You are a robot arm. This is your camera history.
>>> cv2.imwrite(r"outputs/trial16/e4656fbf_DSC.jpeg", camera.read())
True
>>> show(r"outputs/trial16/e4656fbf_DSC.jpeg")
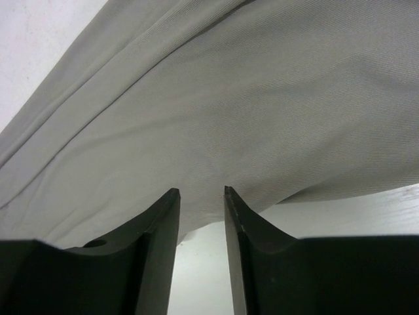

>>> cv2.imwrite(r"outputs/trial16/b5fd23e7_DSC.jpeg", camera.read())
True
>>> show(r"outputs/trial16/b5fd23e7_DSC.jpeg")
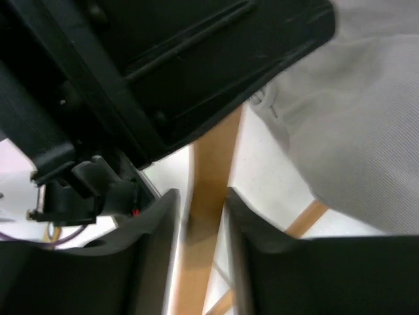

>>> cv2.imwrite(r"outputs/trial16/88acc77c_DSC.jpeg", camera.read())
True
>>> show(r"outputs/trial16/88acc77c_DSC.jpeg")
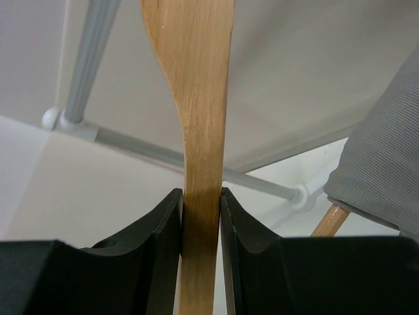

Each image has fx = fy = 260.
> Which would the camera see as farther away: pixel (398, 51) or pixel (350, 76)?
pixel (350, 76)
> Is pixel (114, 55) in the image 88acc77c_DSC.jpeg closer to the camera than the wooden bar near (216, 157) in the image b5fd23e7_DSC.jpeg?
no
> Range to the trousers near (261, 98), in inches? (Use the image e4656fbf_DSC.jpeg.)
7.9 inches
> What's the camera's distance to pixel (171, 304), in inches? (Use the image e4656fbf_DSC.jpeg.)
12.5 inches
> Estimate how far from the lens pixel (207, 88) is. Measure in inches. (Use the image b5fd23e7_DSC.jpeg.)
3.1 inches
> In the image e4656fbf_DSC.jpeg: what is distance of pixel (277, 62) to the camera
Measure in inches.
7.4 inches
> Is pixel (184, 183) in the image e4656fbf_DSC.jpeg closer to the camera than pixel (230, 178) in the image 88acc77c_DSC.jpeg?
yes
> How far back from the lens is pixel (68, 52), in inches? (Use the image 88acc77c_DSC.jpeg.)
17.6 inches
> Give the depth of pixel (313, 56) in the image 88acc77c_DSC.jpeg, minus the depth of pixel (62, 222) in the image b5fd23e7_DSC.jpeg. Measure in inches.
2.2 inches
